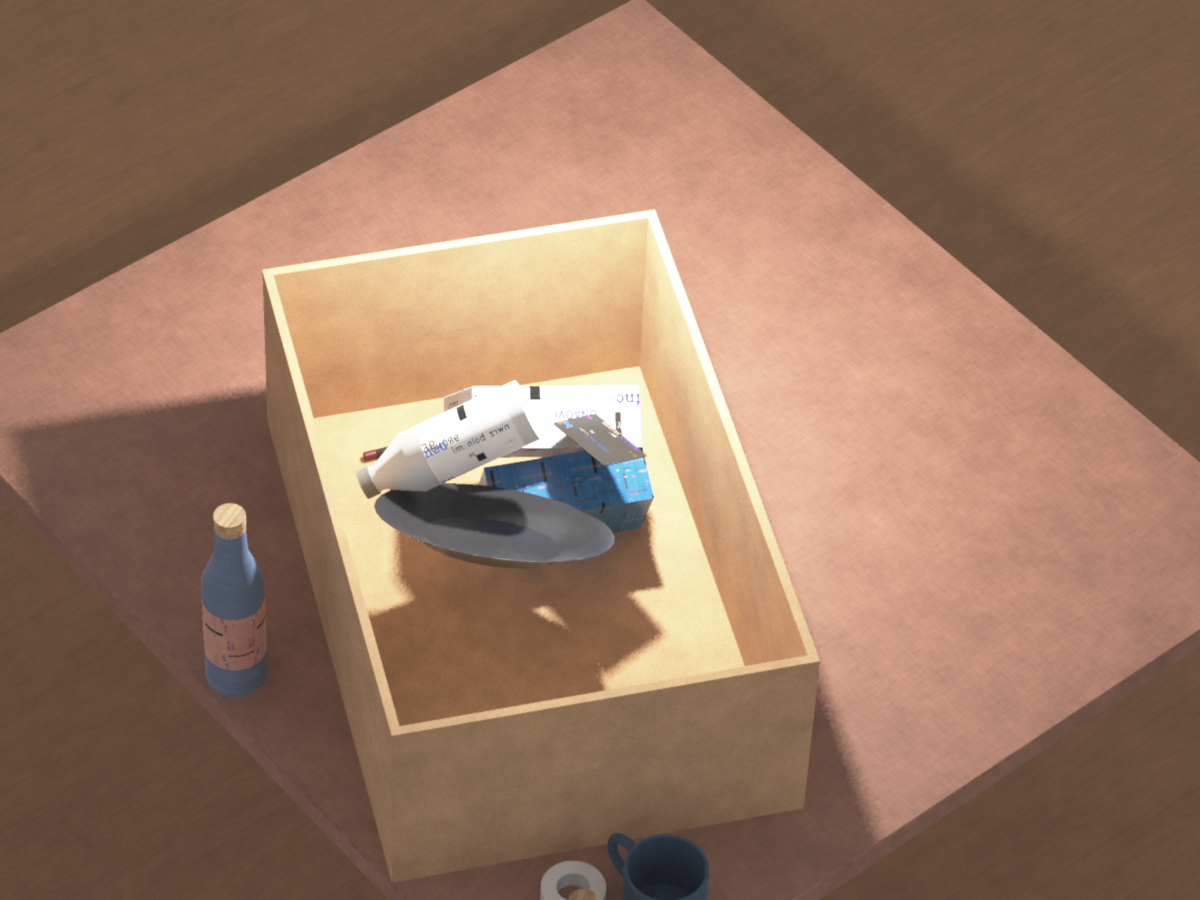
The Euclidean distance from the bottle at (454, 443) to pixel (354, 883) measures 1.0 m.
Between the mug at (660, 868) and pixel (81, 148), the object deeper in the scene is pixel (81, 148).
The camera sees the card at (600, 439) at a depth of 4.2 m.
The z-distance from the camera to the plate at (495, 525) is 4.2 m.
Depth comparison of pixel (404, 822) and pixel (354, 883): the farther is pixel (354, 883).
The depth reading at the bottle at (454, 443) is 4.1 m.
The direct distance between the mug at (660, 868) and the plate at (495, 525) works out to 0.4 m.
